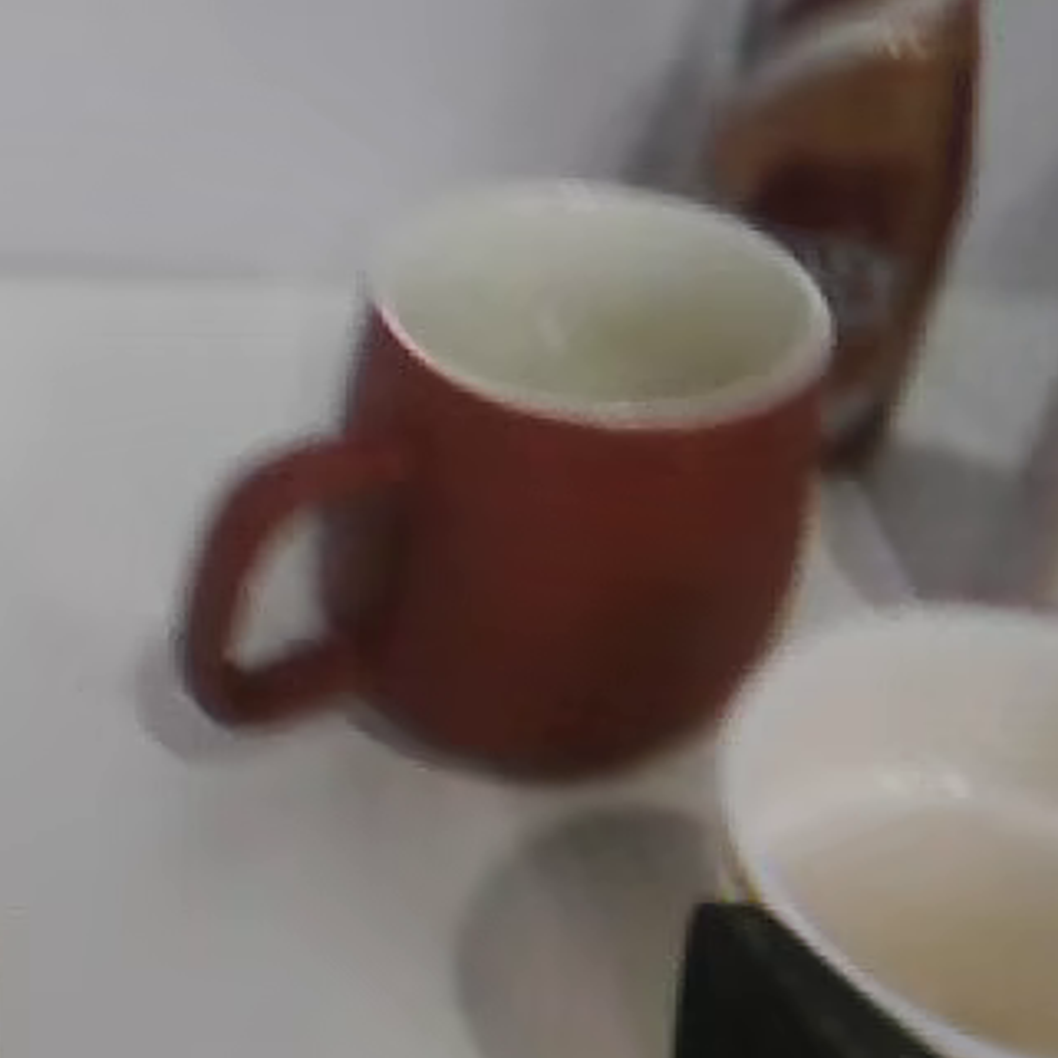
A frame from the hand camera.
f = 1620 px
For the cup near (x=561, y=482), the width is three inches.
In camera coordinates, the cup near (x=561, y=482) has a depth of ten inches.
